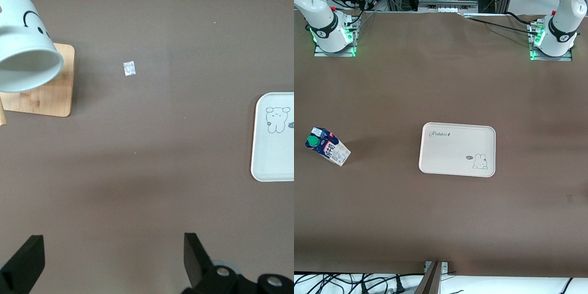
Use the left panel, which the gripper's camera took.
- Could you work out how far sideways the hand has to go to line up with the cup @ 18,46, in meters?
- left by 0.112 m
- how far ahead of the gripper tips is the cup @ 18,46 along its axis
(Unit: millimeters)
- 107 mm
